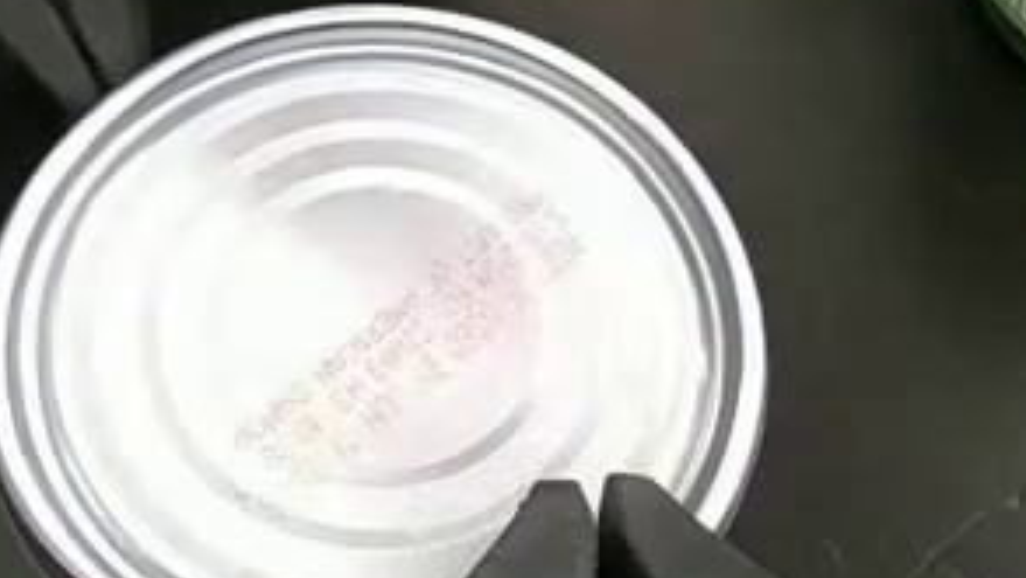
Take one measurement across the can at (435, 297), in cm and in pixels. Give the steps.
Physical size ≈ 7.8 cm
Endpoints: (15, 515), (696, 163)
Size in pixels = √((696 − 15)² + (515 − 163)²) = 767 px
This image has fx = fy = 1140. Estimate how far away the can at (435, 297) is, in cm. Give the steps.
Distance from the camera = focal length × physical size / size in pixels = 1140 × 7.8 / 767 = 11.6 cm
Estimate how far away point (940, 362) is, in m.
0.165
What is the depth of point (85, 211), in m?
0.119
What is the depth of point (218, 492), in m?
0.113
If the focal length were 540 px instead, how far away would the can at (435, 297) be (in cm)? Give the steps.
Distance from the camera = focal length × physical size / size in pixels = 540 × 7.8 / 767 = 5.5 cm
